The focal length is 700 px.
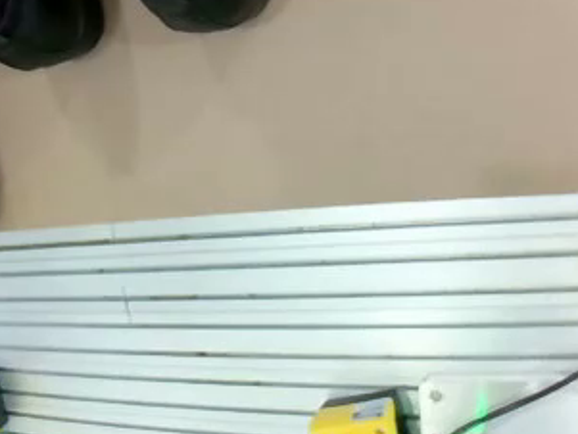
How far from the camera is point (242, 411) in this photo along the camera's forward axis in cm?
68.0

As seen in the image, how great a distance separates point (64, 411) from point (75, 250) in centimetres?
20.9

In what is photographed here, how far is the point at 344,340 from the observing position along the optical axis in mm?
622

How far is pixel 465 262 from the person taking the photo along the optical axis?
0.569 metres

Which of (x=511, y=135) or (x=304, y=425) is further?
(x=304, y=425)

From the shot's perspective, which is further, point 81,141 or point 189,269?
point 189,269

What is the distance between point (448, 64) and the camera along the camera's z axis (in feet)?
1.325

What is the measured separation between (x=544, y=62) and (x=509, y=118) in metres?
0.040

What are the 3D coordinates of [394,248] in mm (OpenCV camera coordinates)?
(89, 26, 586)

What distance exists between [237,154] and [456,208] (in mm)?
200

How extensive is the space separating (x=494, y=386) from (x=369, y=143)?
27.7cm

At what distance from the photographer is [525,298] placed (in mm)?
559

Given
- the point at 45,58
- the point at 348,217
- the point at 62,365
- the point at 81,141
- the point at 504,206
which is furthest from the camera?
the point at 62,365

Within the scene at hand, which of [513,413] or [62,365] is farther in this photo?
[62,365]

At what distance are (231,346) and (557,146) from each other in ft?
1.257

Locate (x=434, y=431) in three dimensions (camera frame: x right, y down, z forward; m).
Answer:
(0.131, 0.187, 0.590)

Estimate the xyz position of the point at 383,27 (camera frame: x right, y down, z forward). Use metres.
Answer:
(0.058, -0.114, 0.410)

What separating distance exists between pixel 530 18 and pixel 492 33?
0.082ft

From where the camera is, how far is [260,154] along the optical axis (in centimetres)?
45.7

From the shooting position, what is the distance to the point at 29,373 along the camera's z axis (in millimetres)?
766

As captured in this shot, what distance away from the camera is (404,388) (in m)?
0.614

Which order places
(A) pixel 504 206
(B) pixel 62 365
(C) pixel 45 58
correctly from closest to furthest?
(C) pixel 45 58, (A) pixel 504 206, (B) pixel 62 365

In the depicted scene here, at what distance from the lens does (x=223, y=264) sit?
25.35 inches
